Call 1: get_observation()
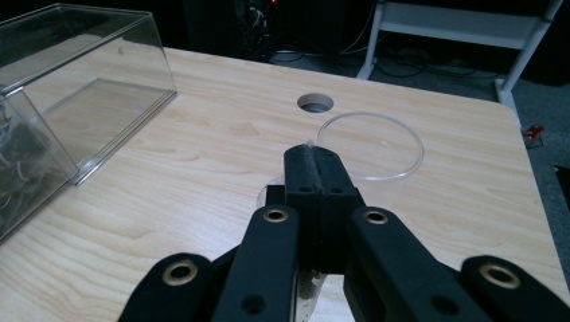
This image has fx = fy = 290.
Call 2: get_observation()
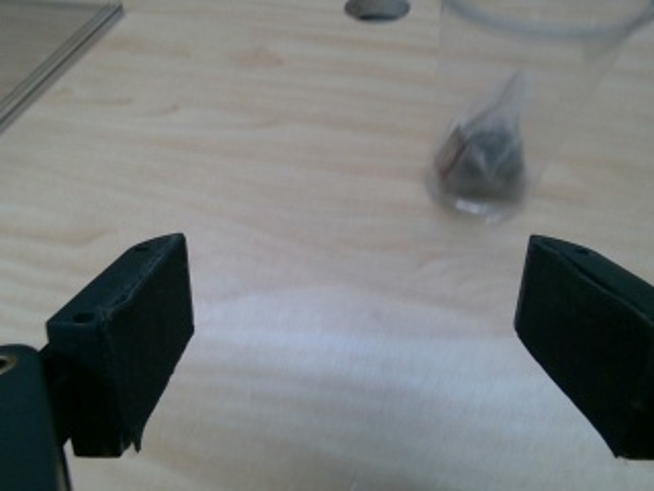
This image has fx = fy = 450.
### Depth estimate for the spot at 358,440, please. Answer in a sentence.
The image puts the spot at 358,440 at a depth of 151 millimeters.

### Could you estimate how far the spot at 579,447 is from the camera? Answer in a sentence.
The spot at 579,447 has a depth from the camera of 148 millimeters.

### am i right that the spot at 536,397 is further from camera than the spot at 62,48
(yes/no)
no

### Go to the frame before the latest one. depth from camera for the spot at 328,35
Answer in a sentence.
Along the camera's viewing axis, the spot at 328,35 is 1612 millimeters out.

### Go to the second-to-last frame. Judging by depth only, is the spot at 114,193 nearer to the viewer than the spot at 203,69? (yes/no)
yes

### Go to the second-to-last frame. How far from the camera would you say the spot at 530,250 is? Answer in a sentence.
The spot at 530,250 has a depth from the camera of 240 millimeters.

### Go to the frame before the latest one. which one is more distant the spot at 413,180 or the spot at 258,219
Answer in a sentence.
For the spot at 413,180 versus the spot at 258,219, the deeper object is the spot at 413,180.

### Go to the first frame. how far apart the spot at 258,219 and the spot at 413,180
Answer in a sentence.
Going straight from the spot at 258,219 to the spot at 413,180 covers 263 millimeters.

